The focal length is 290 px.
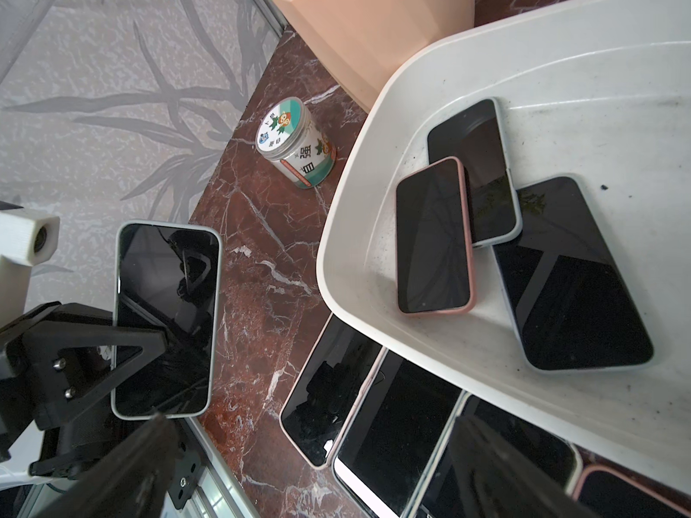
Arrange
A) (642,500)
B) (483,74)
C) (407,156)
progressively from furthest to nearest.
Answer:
1. (407,156)
2. (483,74)
3. (642,500)

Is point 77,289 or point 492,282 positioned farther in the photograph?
point 77,289

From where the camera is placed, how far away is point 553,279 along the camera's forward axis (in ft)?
0.82

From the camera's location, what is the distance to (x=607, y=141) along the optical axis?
0.903ft

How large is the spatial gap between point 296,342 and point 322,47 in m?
0.32

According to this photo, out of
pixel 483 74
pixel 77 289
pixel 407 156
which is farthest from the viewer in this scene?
pixel 77 289

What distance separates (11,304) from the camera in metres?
0.17

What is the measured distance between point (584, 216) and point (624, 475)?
16.8 cm

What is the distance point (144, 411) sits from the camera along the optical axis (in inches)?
8.40

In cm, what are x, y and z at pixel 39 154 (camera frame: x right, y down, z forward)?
(-51.8, -16.5, 43.5)

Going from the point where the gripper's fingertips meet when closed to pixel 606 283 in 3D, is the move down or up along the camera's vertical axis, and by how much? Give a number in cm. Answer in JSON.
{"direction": "up", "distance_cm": 3.4}

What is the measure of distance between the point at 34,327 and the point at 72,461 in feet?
0.72

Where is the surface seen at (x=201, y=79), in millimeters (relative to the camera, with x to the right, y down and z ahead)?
(-312, -361, 596)

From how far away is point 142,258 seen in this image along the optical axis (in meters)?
0.21

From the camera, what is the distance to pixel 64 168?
46.4cm

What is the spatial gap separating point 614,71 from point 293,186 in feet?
1.19

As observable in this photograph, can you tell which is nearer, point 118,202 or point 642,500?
point 642,500

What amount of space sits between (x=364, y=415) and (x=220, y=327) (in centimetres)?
26.5

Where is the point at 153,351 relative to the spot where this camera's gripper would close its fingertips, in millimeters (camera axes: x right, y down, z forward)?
(-134, 13, 109)

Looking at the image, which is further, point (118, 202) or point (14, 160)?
point (118, 202)

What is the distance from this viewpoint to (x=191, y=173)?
63.2cm

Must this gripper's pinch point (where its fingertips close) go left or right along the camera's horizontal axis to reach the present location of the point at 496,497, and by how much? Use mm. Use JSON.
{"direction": "right", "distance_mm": 50}

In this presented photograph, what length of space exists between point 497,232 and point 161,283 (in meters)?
0.28

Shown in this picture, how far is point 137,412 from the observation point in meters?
0.21

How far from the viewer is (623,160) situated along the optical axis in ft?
0.87

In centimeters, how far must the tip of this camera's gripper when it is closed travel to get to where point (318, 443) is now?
23.6

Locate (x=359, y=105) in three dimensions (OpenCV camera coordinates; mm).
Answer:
(16, -197, 406)
